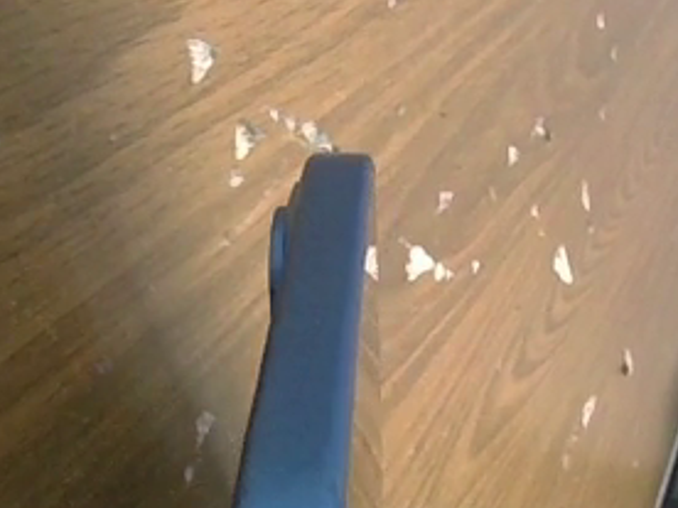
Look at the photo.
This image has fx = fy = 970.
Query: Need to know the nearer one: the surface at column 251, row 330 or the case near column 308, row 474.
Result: The case near column 308, row 474 is closest.
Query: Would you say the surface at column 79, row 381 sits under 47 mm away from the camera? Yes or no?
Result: No.
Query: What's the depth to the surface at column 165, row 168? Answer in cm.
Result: Looks like 13.2 cm.
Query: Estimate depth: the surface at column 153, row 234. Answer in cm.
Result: It's roughly 13.0 cm from the lens.
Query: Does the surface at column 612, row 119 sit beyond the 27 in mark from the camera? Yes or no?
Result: No.
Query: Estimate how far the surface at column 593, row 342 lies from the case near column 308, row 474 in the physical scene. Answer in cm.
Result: Roughly 30.3 cm.
